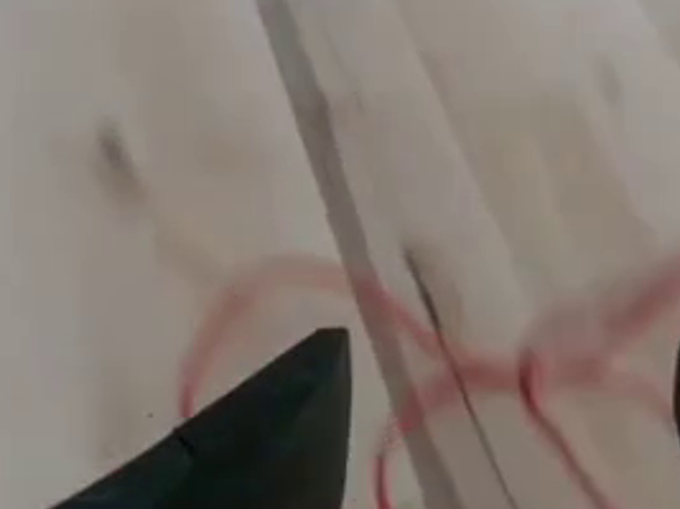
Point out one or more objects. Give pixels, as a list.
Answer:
- thin reddish cord [604, 365]

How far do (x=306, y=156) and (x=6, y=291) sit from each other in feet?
0.272

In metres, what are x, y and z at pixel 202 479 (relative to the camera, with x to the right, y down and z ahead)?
(-0.011, 0.018, 0.068)

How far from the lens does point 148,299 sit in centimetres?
20.8

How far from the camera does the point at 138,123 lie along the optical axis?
0.234 metres

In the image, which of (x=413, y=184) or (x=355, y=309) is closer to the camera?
(x=355, y=309)

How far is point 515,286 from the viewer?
8.57 inches

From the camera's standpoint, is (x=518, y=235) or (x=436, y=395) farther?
(x=518, y=235)

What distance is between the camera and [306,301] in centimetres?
21.1

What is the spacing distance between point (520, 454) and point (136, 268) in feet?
0.344

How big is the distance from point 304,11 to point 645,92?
0.113 meters

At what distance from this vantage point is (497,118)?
0.246 m

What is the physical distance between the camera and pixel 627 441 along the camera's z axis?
198mm

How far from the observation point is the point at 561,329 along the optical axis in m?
0.212

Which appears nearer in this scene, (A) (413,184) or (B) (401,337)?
(B) (401,337)

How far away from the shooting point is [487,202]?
0.230 m

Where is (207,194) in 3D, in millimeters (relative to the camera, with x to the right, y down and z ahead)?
(-34, -16, 225)

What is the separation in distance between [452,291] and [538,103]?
74mm
